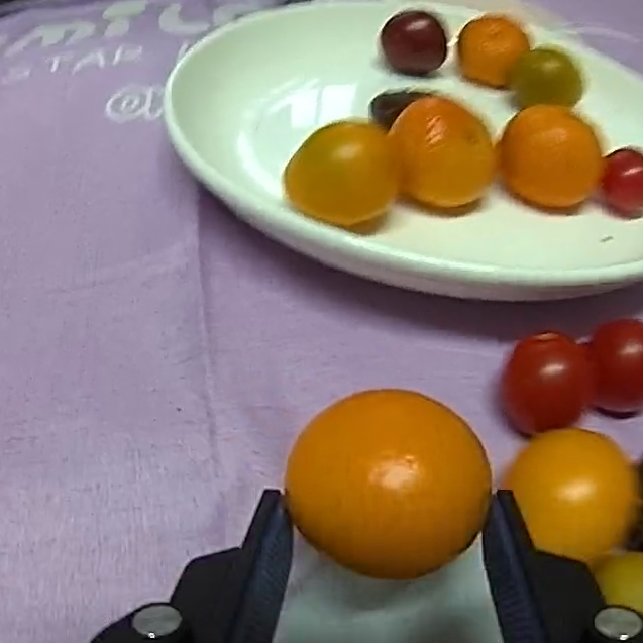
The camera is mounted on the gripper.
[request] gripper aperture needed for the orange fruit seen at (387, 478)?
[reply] 37 mm
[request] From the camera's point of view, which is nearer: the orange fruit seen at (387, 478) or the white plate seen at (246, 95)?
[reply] the orange fruit
